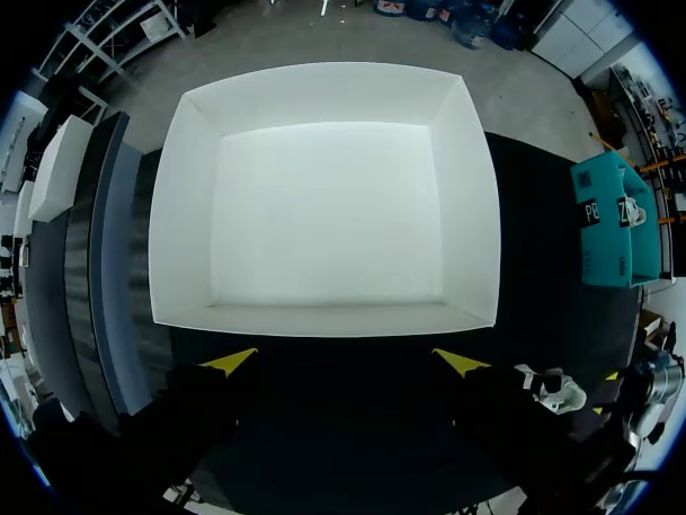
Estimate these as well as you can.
Of point [174, 273] and point [267, 277], the camera is closer to point [174, 273].
Looking through the camera, the empty white box at [326, 207] is about 13.7 inches away.
In this image, the depth of point [317, 198] is roughly 13.8 inches.
Of point [370, 322] and point [144, 290], the one farther from the camera is point [144, 290].
The actual distance between point [144, 290] and the empty white box at [326, 207] is close to 15.7 inches.
The estimated depth of point [502, 186] from the camera is 13.8 inches.
Along the camera's viewing axis, point [481, 97] is 13.5 inches out.
